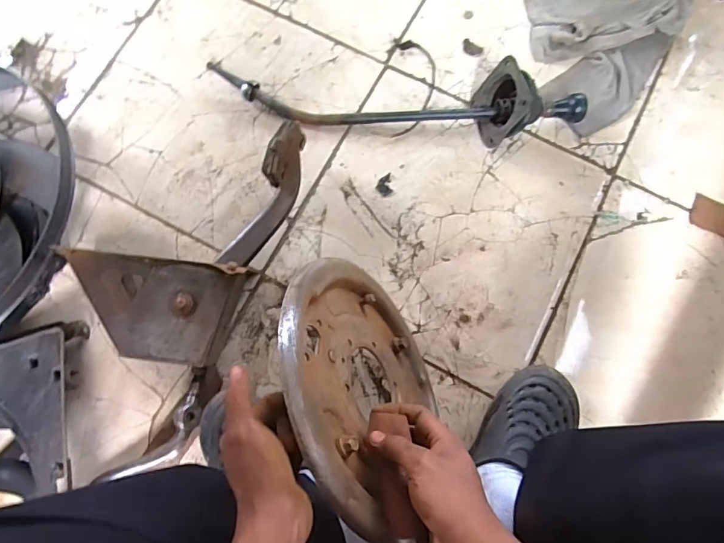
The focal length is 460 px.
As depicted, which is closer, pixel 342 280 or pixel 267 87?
pixel 342 280

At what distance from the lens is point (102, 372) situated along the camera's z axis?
2.080 ft

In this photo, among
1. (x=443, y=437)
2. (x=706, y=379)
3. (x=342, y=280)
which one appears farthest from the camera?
(x=706, y=379)

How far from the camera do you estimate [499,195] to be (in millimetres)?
706

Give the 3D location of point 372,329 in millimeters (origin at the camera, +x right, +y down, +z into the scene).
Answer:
(13, 72, 574)

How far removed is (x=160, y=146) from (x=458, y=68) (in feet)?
1.58

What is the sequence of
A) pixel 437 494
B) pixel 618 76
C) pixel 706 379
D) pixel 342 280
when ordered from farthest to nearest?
pixel 618 76, pixel 706 379, pixel 342 280, pixel 437 494

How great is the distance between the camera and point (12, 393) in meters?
0.57

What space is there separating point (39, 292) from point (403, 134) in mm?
561

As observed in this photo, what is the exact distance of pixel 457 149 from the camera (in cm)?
71.8

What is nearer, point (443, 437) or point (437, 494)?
point (437, 494)

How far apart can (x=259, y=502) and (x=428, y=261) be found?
0.43 metres

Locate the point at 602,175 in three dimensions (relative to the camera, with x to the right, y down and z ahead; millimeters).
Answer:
(369, -147, 714)

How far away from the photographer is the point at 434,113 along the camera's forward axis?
72.4 cm

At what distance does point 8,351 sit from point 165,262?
240 mm

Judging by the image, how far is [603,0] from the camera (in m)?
0.71

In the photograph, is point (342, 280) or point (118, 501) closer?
point (118, 501)

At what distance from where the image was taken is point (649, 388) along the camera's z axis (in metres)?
0.65

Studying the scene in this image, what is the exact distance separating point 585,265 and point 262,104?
546 mm

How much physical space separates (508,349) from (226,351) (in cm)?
40.2

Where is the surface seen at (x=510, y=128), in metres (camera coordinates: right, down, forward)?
(0.213, -0.204, 0.663)

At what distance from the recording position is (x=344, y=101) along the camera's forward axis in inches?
28.55

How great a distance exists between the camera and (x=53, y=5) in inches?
28.41
